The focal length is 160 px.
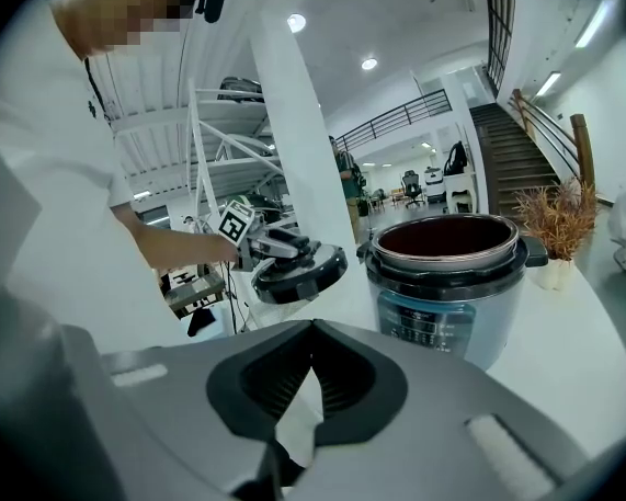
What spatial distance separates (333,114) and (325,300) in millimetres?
7922

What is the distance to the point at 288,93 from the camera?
75.3 cm

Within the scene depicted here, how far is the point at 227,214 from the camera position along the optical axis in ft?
1.069

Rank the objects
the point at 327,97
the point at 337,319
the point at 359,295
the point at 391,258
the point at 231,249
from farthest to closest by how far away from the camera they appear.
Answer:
the point at 327,97
the point at 359,295
the point at 337,319
the point at 231,249
the point at 391,258

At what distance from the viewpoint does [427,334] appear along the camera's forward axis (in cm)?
14.9

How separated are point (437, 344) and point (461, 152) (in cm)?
271.0

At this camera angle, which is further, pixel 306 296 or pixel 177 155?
pixel 177 155

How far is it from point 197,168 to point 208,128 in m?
1.057

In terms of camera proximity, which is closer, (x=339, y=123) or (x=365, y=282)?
(x=365, y=282)

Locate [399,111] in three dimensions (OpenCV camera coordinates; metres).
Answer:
(3.159, -5.053, 4.466)

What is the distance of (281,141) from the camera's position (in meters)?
0.868

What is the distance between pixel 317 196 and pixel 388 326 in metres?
0.826

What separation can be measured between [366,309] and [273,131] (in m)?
1.080

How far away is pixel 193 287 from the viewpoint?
1.520 metres

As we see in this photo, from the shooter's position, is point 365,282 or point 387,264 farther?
point 365,282

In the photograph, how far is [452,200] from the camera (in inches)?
75.10

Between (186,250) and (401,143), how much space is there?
23.399 feet

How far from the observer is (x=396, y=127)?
4803 mm

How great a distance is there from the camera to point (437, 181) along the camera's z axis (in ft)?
13.414

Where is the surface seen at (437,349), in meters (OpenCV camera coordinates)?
(0.138, 0.113, 0.145)

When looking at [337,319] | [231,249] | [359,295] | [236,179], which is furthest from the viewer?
[236,179]

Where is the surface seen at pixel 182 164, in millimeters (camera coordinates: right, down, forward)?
(-3096, -1975, 3042)

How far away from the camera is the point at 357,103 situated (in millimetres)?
5053
